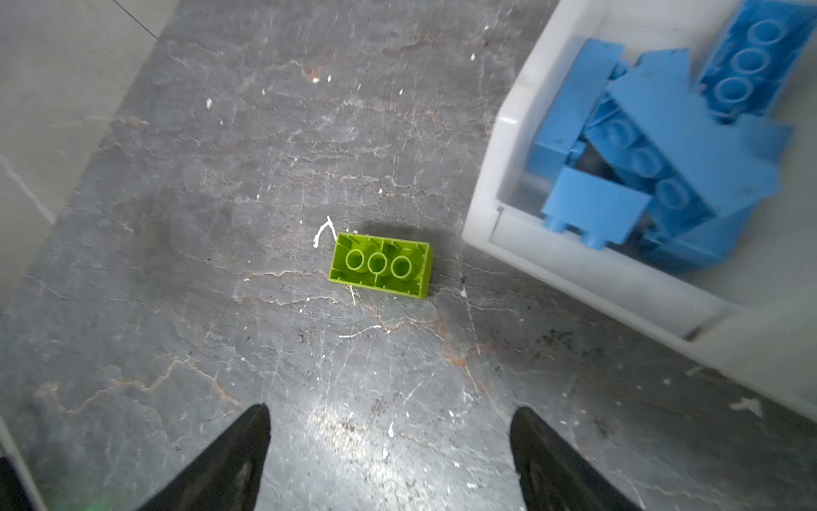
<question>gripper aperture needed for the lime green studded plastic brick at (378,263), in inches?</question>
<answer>1.3 inches</answer>
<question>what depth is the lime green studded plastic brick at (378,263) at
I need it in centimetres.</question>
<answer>18.6 centimetres</answer>
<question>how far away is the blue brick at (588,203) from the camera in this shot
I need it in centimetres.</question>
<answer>11.4 centimetres</answer>
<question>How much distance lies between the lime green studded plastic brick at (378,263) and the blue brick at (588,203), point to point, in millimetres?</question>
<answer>116 millimetres</answer>
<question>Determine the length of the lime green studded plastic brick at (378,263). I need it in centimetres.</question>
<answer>6.6 centimetres</answer>
